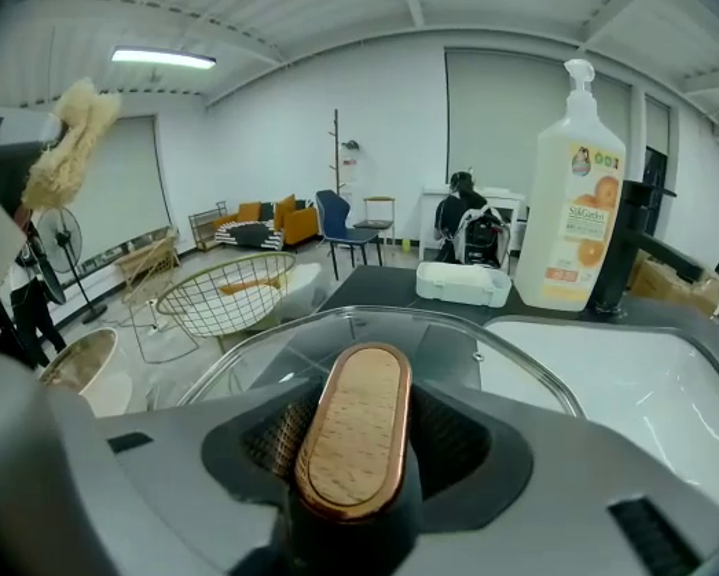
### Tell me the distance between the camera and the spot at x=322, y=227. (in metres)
1.75 m

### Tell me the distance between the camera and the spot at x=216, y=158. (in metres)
3.10 m

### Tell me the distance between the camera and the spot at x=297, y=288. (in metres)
1.35 m

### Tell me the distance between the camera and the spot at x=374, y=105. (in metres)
2.06 m

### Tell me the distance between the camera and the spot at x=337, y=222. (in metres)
1.88 m

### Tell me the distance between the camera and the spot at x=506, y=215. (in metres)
1.74 m

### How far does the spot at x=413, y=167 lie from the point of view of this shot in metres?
2.29 m

